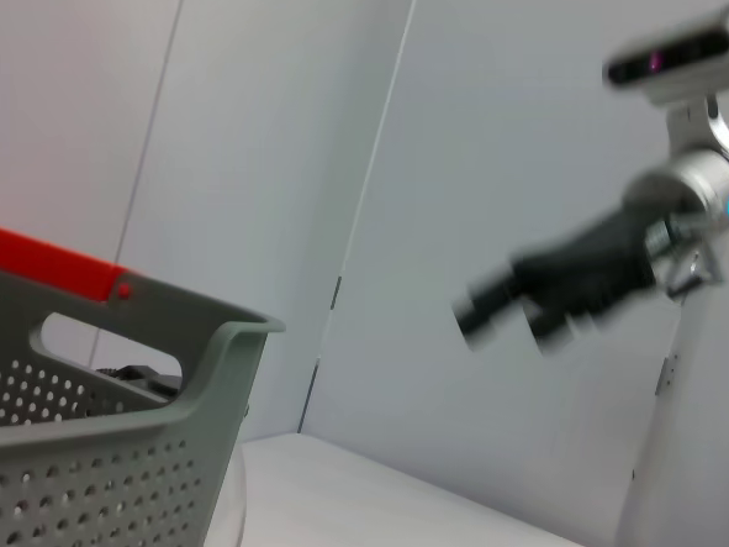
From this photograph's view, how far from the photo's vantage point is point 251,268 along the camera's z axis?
2.592ft

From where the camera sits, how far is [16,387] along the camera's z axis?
0.451 meters

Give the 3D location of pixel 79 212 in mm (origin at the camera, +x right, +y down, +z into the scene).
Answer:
(-214, -45, 567)

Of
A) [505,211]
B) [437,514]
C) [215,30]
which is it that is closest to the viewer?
[215,30]

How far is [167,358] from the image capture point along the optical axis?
707 mm

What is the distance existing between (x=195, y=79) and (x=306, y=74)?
0.582ft

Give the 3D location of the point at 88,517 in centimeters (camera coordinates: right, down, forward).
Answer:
(-9.9, 8.8, 27.0)

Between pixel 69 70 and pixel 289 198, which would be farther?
pixel 289 198

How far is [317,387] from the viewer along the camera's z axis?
97.6cm

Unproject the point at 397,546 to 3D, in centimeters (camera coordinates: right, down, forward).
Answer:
(3.0, 24.3, 66.9)

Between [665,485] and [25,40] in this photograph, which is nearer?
[25,40]

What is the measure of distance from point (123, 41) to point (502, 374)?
55.7 centimetres

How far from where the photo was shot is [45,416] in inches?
17.40

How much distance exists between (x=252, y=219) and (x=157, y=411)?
49.7 centimetres

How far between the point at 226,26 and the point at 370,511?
476 millimetres

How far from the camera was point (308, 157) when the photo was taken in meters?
0.837

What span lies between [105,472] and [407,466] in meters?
0.688

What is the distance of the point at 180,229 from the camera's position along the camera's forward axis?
673 mm

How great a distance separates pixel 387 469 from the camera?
0.911m

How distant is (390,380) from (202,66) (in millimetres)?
461

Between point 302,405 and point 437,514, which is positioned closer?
point 437,514

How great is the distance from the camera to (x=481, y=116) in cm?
93.0

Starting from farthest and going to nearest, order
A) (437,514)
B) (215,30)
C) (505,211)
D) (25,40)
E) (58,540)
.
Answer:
(505,211) → (437,514) → (215,30) → (25,40) → (58,540)
